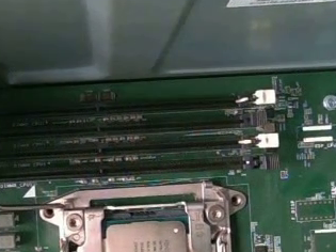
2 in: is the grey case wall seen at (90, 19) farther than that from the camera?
yes
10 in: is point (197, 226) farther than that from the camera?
no
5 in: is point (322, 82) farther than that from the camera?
yes
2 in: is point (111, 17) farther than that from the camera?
yes
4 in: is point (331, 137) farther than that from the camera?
yes
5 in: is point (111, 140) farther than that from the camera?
yes
